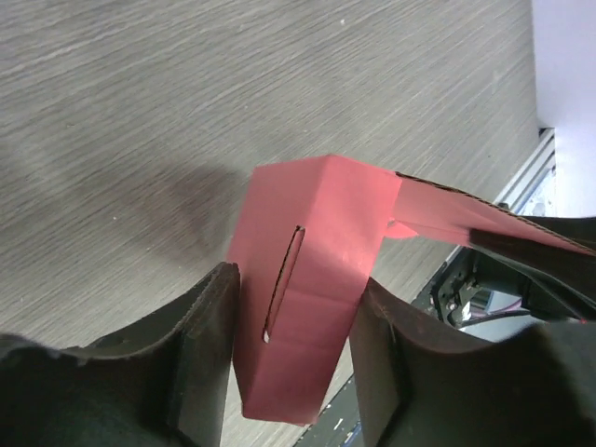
estimated depth of the paper box located at (316,223): 10.4 cm
lens-to-pixel (73,186) distance: 18.3 cm
pixel (383,151) compared to pixel (306,196), nearer: pixel (306,196)
